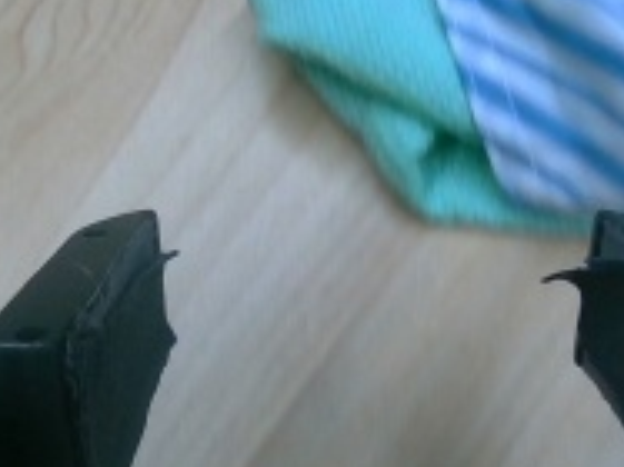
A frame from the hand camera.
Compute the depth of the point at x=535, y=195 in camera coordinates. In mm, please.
141 mm
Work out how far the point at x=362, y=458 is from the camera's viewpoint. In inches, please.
5.0 in
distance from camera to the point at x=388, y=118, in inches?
5.9 in
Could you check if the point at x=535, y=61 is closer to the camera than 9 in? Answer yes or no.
yes
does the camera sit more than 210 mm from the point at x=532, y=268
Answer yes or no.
no
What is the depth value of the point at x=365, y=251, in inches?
5.7 in
